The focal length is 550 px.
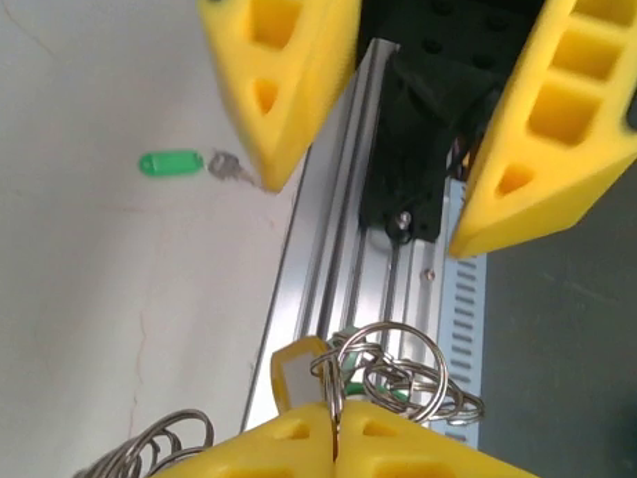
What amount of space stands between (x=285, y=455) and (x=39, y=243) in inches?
14.00

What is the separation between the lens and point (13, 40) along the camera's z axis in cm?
43.2

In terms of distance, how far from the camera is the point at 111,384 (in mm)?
351

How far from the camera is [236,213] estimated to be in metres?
0.424

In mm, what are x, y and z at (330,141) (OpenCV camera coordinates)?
(11, -86, 481)

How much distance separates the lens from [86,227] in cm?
38.8

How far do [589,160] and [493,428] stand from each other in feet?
1.197

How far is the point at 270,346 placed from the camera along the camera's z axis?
39.2cm

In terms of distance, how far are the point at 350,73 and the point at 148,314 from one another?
279mm

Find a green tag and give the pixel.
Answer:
(169, 162)

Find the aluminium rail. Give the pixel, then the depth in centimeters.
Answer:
[328,272], 42.9 centimeters

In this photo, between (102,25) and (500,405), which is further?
(102,25)

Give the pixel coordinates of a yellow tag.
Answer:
(296, 372)

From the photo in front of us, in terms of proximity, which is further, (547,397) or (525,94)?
(547,397)

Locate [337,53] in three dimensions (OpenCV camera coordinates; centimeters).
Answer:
(0.4, -4.2, 12.2)

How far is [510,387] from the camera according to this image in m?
0.428

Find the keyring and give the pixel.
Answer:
(390, 369)

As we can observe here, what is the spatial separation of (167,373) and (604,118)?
1.076 feet

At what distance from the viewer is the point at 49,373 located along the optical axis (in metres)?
0.344

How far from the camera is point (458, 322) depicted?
43.8 centimetres

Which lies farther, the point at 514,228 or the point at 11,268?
the point at 11,268
